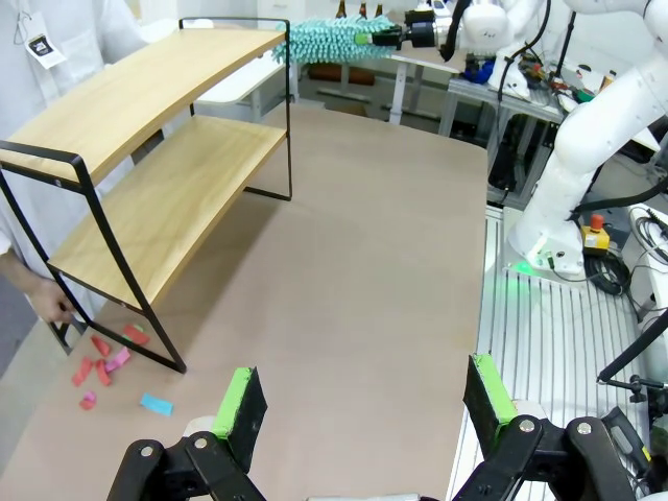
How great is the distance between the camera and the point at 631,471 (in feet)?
1.648

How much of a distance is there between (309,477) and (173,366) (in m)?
0.248

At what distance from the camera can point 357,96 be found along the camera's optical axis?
3051 millimetres

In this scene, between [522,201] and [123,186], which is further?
[522,201]

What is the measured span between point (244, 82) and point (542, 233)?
3.322ft

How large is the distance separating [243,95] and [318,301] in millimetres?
804

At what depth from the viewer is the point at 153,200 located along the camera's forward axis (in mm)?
498

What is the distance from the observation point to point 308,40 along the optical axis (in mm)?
762

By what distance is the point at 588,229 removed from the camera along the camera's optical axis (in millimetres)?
882

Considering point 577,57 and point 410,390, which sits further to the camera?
point 577,57

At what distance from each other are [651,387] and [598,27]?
3535mm

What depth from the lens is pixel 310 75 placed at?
322.3cm

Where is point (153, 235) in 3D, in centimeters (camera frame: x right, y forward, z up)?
(-24.0, 45.5, 2.8)

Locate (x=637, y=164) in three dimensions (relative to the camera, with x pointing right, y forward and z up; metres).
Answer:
(2.367, 2.266, 0.731)

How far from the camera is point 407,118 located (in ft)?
9.249

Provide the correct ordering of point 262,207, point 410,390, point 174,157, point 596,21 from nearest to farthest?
point 410,390
point 174,157
point 262,207
point 596,21

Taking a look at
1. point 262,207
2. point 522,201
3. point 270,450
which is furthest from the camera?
point 522,201

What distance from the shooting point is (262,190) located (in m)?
0.776

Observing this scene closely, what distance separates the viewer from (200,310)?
1.878ft

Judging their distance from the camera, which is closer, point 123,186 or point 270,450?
point 270,450

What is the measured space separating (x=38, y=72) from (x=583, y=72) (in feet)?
10.846

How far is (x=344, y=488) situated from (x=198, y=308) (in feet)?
1.150

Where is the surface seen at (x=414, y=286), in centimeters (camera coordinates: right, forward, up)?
(13.0, 63.2, -5.0)
